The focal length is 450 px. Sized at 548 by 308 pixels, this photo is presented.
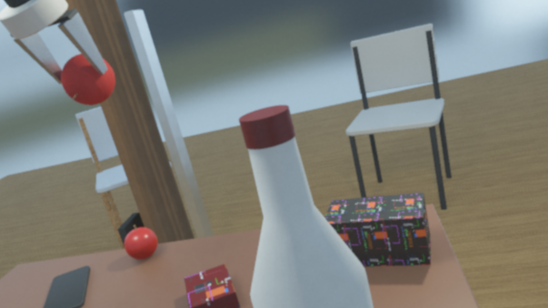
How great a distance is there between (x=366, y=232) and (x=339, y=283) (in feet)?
1.159

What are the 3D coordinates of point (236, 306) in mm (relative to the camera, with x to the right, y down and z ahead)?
(-50, 205, 595)

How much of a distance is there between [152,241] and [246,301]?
0.262 metres

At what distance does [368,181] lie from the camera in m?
2.811

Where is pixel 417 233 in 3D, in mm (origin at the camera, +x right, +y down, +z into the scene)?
(182, 102, 584)

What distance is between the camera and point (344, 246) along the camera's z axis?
0.281m

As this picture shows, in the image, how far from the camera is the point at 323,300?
0.258 metres

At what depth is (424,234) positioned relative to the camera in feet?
1.910

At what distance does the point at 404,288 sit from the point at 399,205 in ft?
0.365

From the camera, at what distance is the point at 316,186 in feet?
9.598

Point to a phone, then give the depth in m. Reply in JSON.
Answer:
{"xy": [66, 293], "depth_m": 0.729}

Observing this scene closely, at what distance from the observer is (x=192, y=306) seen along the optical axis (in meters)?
0.578

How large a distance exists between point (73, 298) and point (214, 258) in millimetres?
240

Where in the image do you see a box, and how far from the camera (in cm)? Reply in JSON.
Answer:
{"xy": [383, 229], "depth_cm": 59.6}

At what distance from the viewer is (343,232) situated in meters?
0.615

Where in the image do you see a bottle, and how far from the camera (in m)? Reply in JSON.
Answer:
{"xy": [306, 275], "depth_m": 0.259}

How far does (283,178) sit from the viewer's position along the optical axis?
25.6cm
